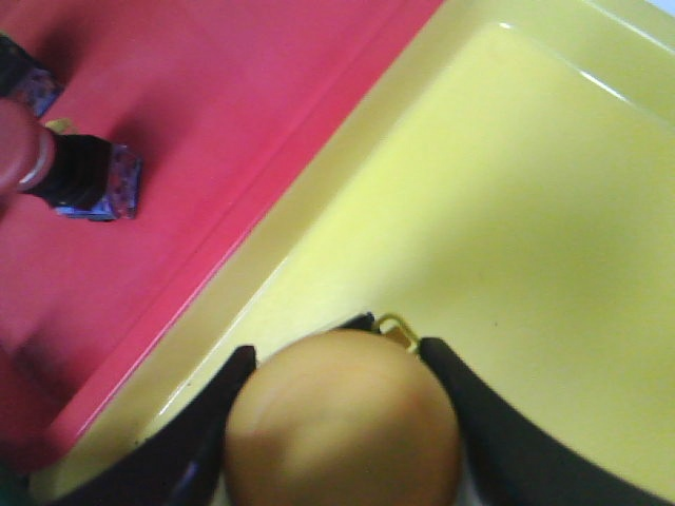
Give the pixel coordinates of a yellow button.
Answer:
(344, 422)

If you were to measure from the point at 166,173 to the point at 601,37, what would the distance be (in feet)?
0.69

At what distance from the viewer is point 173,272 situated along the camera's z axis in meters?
0.25

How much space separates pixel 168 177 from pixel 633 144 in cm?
21.6

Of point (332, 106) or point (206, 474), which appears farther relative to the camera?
point (332, 106)

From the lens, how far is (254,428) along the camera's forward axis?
0.266ft

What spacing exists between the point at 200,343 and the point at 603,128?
0.20 meters

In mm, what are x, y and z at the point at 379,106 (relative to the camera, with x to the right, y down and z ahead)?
(17, -59, 228)

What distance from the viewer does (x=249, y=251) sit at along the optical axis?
0.745 ft

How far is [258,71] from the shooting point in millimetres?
264

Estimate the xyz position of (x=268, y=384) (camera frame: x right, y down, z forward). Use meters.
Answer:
(-0.012, 0.024, 0.085)

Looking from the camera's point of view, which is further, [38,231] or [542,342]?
[38,231]

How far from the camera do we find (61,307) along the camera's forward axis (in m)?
0.26

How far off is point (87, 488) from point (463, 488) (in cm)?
5.3

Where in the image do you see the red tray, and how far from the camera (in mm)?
(211,83), 268 mm

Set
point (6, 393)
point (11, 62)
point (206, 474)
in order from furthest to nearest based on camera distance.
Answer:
1. point (11, 62)
2. point (6, 393)
3. point (206, 474)

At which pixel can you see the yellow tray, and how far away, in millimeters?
(527, 211), 226 millimeters

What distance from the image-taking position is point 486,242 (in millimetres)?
227

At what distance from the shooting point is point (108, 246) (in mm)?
262

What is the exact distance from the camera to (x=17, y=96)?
26.9cm

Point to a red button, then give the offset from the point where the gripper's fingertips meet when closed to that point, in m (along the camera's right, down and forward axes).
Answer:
[79, 173], offset (-0.115, -0.062, 0.109)
